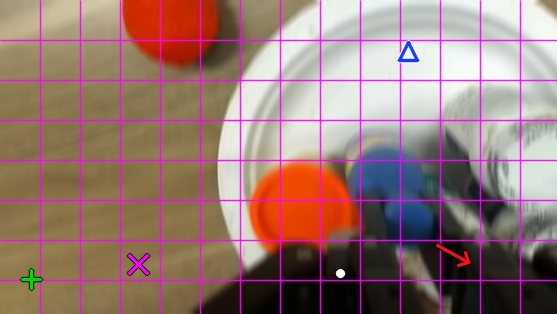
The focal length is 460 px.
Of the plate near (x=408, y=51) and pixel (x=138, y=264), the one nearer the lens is the plate near (x=408, y=51).
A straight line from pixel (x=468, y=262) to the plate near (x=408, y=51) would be 0.15m long.
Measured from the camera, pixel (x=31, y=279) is 0.32m away.
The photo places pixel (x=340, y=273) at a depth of 0.12m.
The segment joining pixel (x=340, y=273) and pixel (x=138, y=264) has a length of 0.22m.
